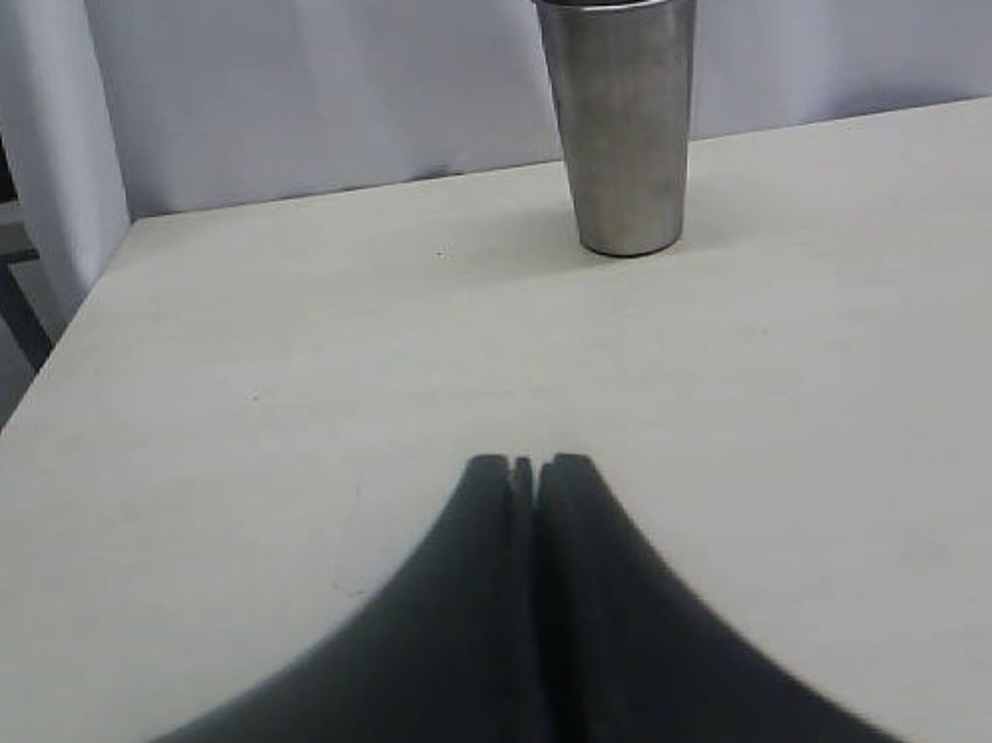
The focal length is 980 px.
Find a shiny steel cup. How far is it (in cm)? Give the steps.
Location: (622, 104)
Endpoints: (554, 109), (690, 109)
Span in the image = 690 − 554 = 136 px
Real span ≈ 7.2 cm
Depth = focal length × real span ÷ span in the image = 980 × 7.2 ÷ 136 = 51.9 cm
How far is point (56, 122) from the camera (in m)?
0.61
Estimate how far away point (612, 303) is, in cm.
51.1
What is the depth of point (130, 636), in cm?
36.2
